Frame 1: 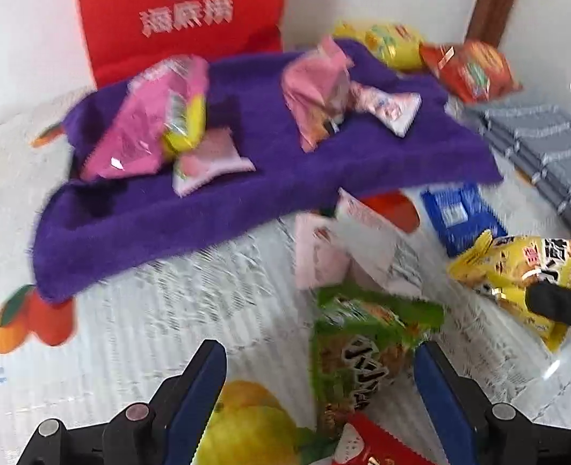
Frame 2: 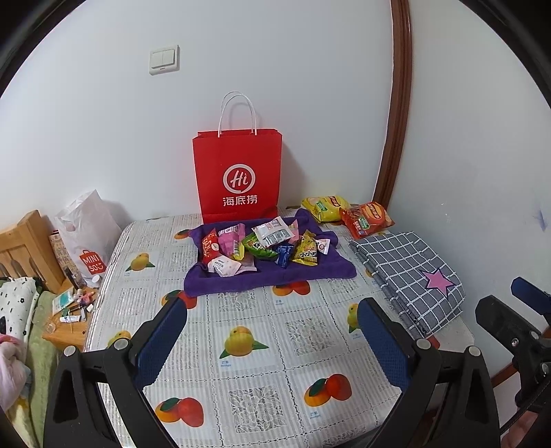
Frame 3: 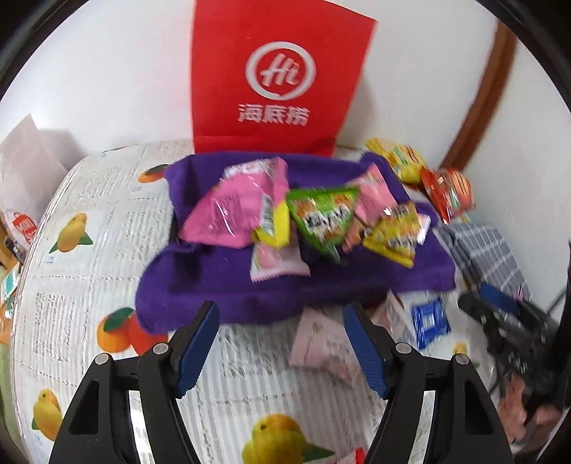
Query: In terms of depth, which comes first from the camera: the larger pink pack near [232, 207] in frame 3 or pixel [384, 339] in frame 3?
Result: pixel [384, 339] in frame 3
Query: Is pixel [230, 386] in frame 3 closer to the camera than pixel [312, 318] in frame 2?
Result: Yes.
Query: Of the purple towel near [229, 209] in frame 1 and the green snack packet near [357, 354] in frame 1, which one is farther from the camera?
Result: purple towel
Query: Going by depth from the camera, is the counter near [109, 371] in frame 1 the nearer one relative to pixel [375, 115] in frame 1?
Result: Yes.
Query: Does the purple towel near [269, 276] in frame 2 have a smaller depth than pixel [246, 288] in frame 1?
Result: No.
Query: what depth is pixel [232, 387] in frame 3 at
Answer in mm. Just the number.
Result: 149
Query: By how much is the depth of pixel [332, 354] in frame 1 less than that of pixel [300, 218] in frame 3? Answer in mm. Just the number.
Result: 68
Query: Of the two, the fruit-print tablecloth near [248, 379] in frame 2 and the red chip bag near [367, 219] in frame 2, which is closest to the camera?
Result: fruit-print tablecloth
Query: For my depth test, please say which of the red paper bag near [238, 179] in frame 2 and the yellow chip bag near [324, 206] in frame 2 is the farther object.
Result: yellow chip bag
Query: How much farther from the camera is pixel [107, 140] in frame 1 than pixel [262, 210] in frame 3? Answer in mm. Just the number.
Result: 47
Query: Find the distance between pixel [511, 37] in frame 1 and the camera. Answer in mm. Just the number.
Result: 480
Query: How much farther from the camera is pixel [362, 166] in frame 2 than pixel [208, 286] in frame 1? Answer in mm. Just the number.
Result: 551
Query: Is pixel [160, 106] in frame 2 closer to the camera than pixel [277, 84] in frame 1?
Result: No.
